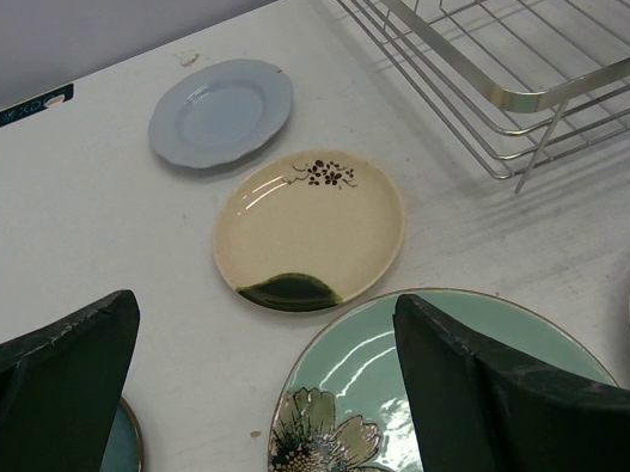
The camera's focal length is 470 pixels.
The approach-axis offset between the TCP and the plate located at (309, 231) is 168 millimeters.
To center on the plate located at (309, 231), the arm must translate right.
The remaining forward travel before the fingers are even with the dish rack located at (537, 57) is 322 millimeters.
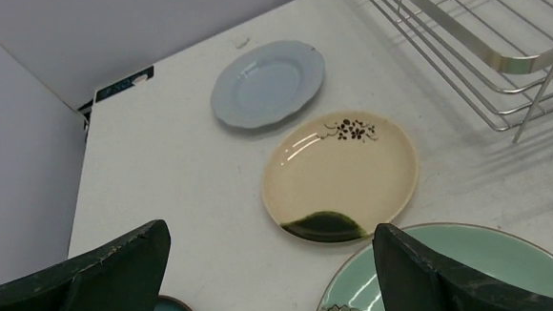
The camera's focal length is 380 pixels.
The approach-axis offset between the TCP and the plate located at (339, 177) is 160 millimeters.
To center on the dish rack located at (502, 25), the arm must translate right.
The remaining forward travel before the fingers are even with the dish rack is 322 millimeters.
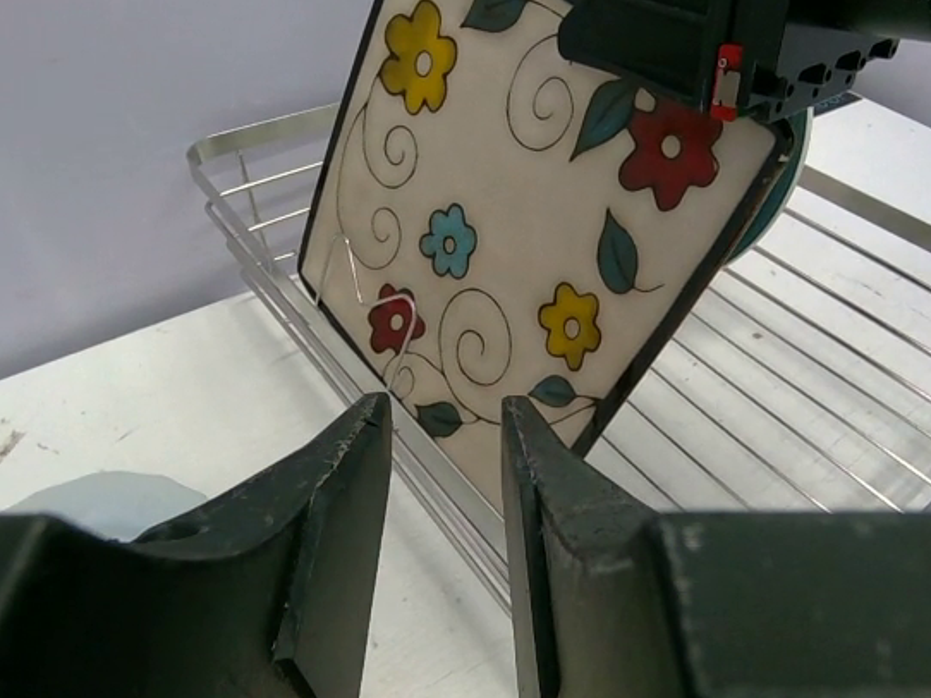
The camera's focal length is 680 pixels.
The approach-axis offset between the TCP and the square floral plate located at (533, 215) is 138 millimeters.
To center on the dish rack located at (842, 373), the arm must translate right.
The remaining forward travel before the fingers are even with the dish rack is 170 millimeters.
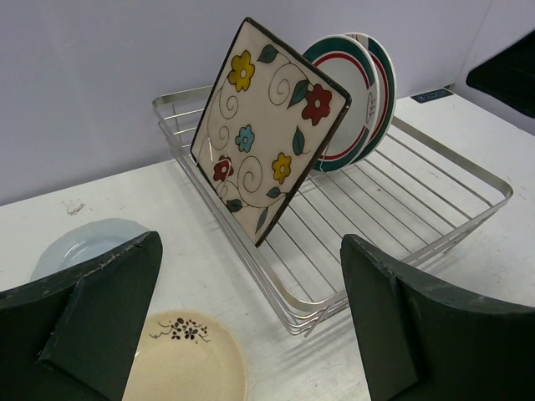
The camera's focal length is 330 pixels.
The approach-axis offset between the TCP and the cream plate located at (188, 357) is 9 millimeters.
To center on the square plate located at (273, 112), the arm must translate right.
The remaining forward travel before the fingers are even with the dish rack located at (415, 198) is 254 millimeters.
